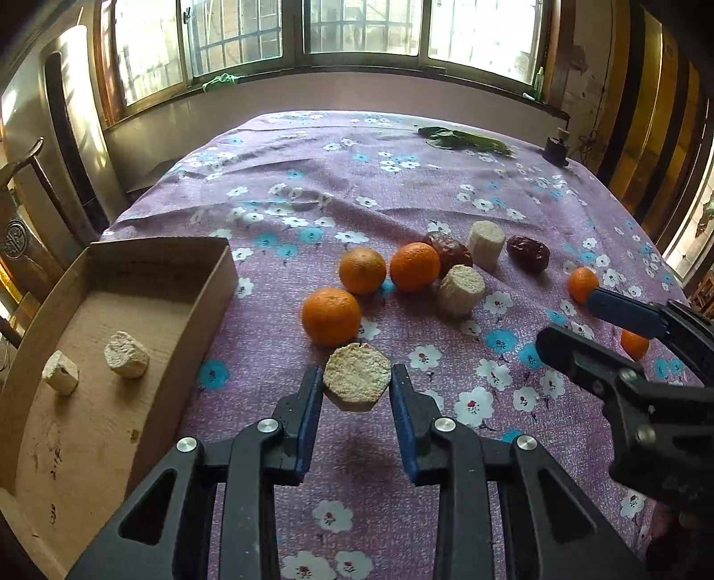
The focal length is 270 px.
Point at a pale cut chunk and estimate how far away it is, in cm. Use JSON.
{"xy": [356, 382], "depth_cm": 11.1}
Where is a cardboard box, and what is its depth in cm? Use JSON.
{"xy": [210, 290], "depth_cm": 15.5}
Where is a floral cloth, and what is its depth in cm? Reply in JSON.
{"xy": [446, 188], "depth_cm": 30.1}
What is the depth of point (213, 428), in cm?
12.8
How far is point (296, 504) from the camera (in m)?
0.107
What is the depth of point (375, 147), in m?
0.387
